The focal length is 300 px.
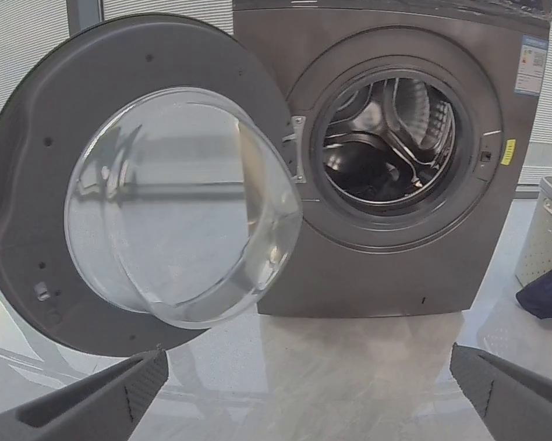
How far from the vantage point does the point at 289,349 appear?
0.715 m

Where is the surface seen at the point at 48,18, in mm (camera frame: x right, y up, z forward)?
(-1002, 837, 959)

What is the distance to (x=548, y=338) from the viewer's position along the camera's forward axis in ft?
2.013

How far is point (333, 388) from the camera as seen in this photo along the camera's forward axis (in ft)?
2.019

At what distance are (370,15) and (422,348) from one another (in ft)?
2.432

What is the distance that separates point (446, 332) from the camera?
27.80 inches

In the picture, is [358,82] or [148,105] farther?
[358,82]

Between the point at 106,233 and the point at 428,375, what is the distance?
706 millimetres

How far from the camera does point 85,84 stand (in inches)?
9.31

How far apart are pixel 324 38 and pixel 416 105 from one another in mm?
225

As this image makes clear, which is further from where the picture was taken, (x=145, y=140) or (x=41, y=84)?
(x=145, y=140)

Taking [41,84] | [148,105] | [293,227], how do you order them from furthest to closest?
[293,227], [148,105], [41,84]

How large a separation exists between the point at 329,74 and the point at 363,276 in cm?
45.2

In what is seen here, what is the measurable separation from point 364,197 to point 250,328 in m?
0.442

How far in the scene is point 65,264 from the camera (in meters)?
0.280

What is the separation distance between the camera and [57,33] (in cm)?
99.5

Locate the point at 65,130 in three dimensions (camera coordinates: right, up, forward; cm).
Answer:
(-19.2, 7.8, 23.7)

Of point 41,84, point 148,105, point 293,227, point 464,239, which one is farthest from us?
point 464,239

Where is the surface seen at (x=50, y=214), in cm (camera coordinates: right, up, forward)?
(-21.4, 0.3, 25.2)

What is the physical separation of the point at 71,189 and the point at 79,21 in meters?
1.222

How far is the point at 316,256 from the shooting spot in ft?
2.198

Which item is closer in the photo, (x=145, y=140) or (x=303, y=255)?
(x=145, y=140)

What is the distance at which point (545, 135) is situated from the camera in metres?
1.205
